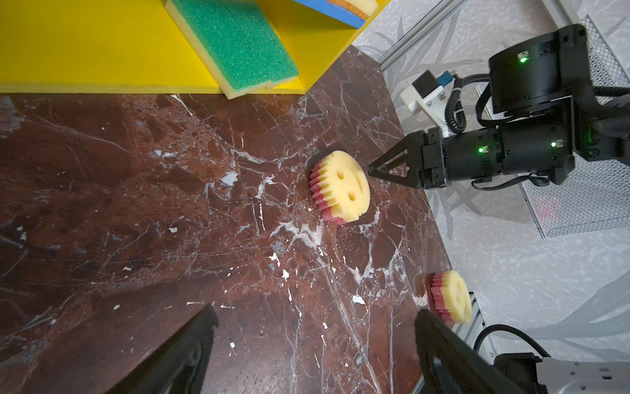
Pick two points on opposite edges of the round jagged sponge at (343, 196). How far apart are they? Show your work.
Actual size ≈ 9.9 cm
Edge pixels: (324, 157), (355, 220)
Apparent size = √((355 - 324)² + (220 - 157)²) = 70 px
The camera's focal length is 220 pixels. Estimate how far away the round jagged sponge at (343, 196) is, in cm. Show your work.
Depth = focal length · actual size / apparent size = 220 · 9.9 / 70 = 31.1 cm
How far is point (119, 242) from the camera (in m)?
0.18
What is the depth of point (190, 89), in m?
0.25
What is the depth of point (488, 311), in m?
0.61
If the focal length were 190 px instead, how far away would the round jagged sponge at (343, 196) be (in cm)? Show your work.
Depth = focal length · actual size / apparent size = 190 · 9.9 / 70 = 26.9 cm
